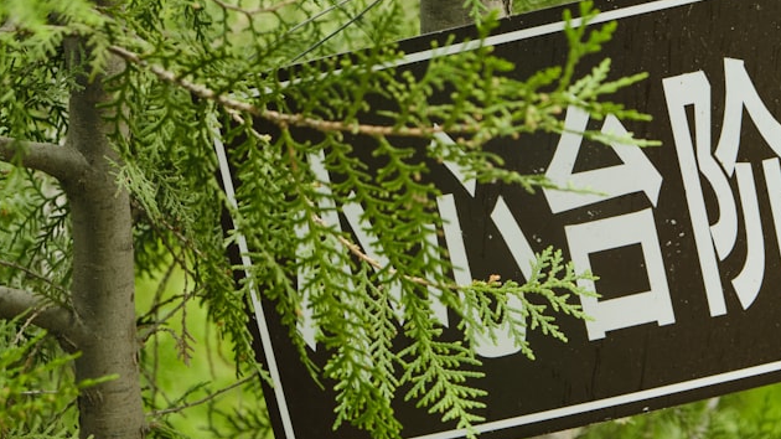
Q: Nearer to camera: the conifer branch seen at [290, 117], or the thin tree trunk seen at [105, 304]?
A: the conifer branch
